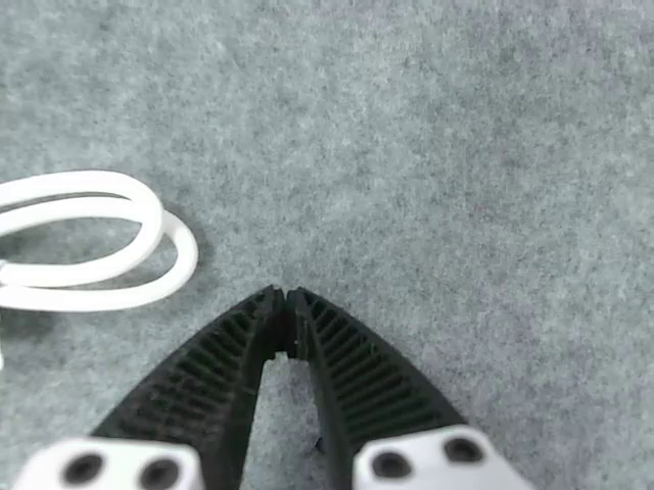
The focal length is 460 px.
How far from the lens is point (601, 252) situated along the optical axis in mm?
153

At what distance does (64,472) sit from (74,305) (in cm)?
5.5

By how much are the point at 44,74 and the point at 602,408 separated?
0.649 feet

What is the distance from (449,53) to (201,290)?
0.352 feet

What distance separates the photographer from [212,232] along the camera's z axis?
0.14 m

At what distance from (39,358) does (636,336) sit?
7.17 inches

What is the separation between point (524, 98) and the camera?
152 millimetres

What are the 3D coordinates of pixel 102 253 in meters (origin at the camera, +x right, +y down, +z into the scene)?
(-0.062, 0.004, 0.131)

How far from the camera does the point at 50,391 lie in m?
0.13

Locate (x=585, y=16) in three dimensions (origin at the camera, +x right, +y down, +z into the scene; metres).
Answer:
(0.089, -0.076, 0.157)

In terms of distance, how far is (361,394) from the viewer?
92 millimetres

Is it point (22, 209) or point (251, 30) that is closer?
point (22, 209)

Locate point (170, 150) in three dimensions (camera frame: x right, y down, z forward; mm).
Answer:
(-44, -26, 136)

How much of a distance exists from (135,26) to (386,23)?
76 millimetres

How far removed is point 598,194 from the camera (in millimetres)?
154

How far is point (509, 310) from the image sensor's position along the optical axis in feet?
0.48

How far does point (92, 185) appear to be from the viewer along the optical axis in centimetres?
12.2

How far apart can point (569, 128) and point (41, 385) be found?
178 mm

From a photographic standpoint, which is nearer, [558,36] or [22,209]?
[22,209]

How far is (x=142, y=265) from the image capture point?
0.13m
